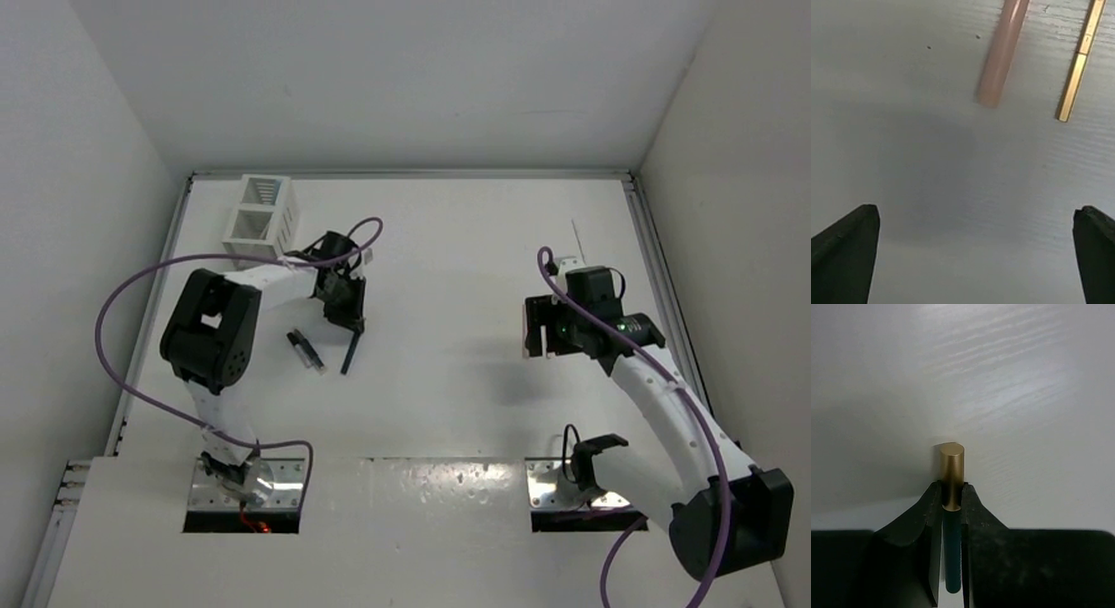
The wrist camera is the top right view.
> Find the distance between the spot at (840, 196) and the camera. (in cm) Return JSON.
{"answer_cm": 28.2}
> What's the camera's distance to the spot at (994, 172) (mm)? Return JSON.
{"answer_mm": 268}
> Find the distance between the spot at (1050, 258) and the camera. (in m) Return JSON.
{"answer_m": 0.278}
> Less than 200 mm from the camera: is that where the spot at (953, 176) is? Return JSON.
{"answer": false}
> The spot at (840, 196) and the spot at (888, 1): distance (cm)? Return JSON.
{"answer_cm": 12.3}
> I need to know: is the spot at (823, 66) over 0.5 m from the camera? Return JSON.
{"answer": false}
